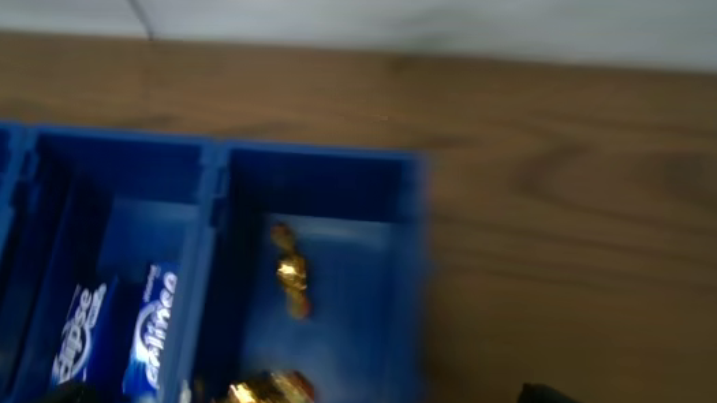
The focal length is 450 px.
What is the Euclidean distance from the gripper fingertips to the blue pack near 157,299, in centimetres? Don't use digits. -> Seventeen centimetres.
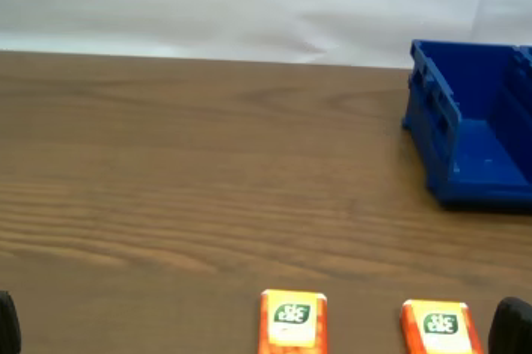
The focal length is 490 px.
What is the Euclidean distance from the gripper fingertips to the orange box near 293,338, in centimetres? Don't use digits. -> Nineteen centimetres.
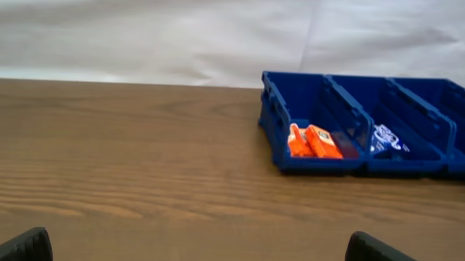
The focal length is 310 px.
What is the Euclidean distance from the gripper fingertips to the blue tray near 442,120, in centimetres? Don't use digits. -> Forty centimetres.
